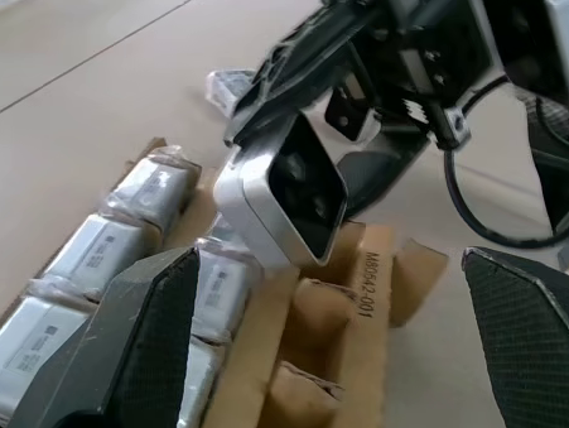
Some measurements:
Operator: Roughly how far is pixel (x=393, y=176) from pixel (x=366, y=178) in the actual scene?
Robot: 0.012m
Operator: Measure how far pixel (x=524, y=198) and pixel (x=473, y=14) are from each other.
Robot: 0.263m
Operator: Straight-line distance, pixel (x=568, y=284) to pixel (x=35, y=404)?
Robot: 0.077m
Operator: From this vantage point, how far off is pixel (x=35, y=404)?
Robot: 0.059m
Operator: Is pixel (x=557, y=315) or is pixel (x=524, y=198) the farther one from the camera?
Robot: pixel (x=524, y=198)
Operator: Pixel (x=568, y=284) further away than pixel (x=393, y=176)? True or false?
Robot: false
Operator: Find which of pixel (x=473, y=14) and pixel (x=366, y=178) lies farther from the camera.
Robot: pixel (x=366, y=178)
